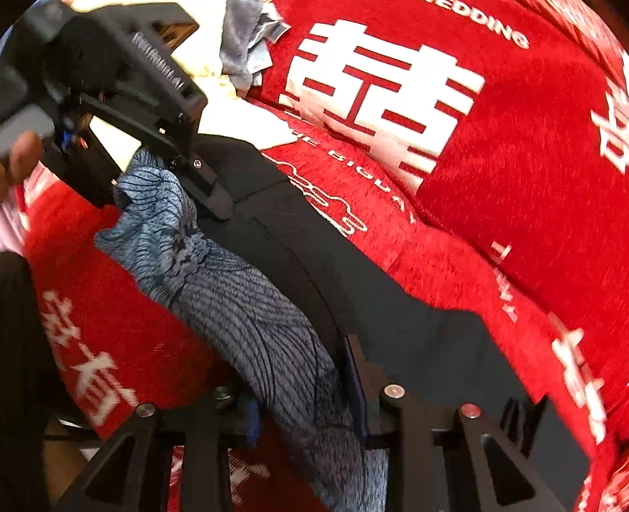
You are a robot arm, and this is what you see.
Input: Please report the distance between the lens and the red bedspread at (505,169). Use a full sentence. If something is missing from the image, reply 'n/a'.
Output: From the lens, the red bedspread at (505,169) is about 32.4 centimetres away.
Input: Depth to the point at (421,166), please. Use a full sentence.
Output: From the viewpoint of this photo, the point at (421,166) is 41.0 centimetres away.
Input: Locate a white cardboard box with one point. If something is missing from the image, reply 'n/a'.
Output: n/a
Input: Point to any pants, then give the depth in cm. If something is missing from the image, reply 'n/a'.
Output: (399,327), 19.1 centimetres
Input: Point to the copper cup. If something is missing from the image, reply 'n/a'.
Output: n/a
